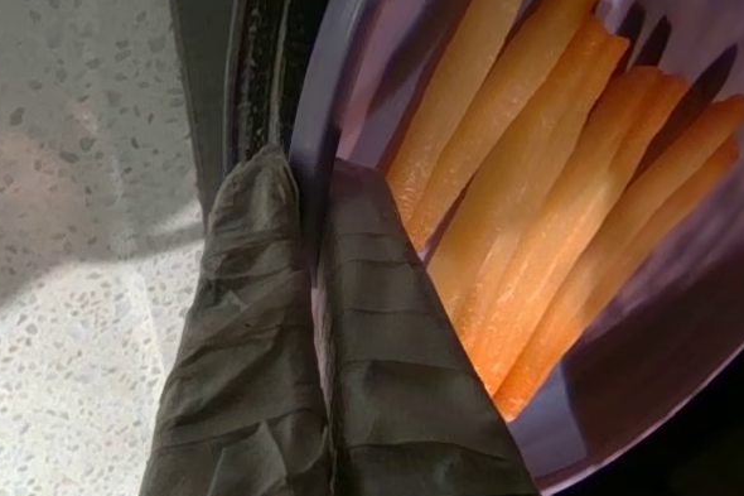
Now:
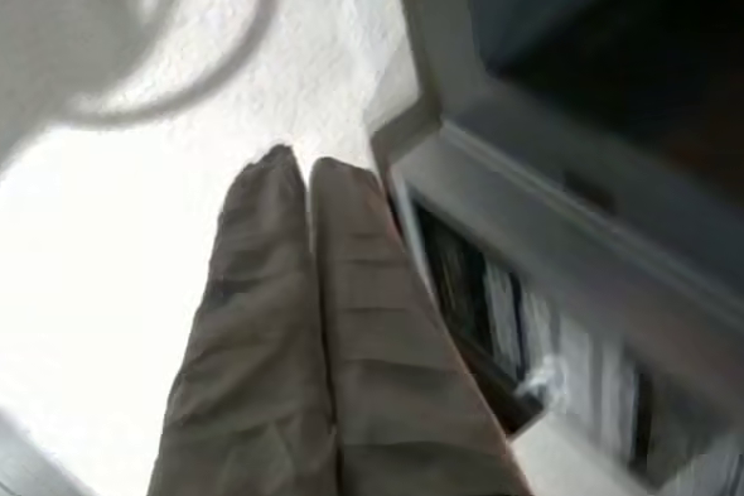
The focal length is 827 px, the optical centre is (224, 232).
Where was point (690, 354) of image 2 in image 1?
out of view
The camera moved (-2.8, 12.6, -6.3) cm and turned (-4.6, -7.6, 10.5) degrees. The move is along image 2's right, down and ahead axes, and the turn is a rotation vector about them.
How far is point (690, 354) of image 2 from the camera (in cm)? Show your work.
Same point in image 1: out of view, so can't triangulate
Depth by eye ~ 28.6 cm
